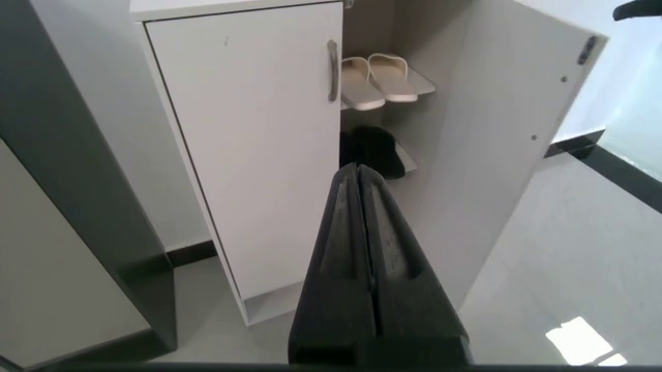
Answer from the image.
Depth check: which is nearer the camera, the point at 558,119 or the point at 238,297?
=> point at 558,119
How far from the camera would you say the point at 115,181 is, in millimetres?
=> 677
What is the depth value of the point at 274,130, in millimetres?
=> 489
